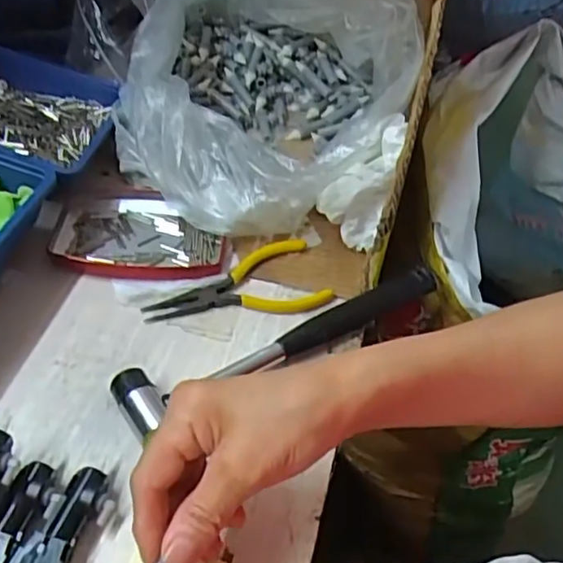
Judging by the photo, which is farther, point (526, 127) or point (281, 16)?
point (526, 127)

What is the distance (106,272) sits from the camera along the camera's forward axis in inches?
17.60

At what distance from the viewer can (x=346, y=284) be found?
0.464 metres

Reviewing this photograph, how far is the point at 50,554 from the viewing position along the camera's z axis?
11.84 inches

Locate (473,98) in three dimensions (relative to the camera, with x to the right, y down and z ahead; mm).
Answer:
(173, -164, 569)

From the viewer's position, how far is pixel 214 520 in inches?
10.45

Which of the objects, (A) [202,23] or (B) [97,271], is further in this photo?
(A) [202,23]

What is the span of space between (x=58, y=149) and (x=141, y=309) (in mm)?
160

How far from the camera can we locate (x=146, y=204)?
499mm

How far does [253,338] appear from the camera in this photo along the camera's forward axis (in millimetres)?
423

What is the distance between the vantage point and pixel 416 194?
0.522 metres

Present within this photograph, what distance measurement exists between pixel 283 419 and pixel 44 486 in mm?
147

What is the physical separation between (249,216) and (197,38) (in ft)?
0.854

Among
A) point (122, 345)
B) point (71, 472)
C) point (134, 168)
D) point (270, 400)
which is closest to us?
point (270, 400)

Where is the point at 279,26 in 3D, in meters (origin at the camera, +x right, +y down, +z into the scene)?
(-0.002, -0.244, 0.612)

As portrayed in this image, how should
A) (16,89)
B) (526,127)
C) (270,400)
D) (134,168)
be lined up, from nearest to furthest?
(270,400)
(134,168)
(16,89)
(526,127)

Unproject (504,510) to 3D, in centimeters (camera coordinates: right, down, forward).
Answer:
(30.0, 30.9, 84.1)

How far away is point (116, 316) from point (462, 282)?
0.252 meters

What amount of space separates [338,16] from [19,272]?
33.5 centimetres

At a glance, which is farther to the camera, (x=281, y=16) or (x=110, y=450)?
(x=281, y=16)

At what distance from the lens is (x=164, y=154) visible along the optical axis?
18.63 inches

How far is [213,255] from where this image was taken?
1.552ft

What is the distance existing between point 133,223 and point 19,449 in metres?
0.196
